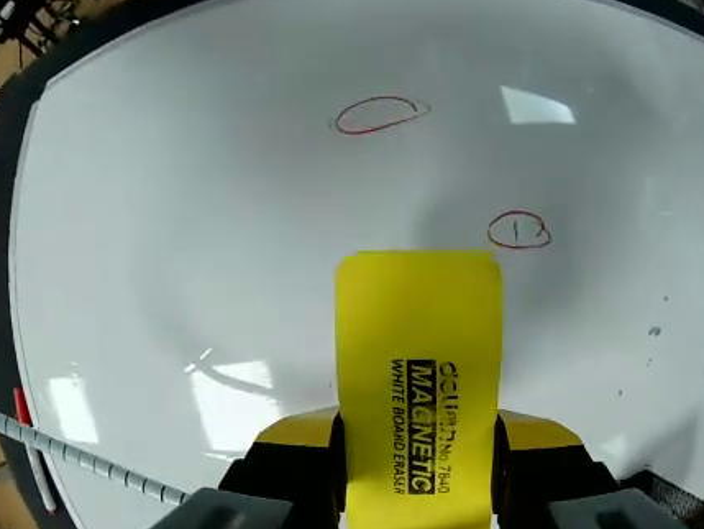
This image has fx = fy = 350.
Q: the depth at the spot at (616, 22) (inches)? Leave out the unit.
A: 8.0
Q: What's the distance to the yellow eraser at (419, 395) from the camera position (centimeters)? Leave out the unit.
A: 8.6
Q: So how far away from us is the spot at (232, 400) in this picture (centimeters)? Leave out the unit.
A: 19.6
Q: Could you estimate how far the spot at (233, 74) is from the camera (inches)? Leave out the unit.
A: 8.4
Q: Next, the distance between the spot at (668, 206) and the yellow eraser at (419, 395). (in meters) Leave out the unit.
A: 0.268
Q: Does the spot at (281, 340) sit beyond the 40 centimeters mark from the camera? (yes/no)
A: no
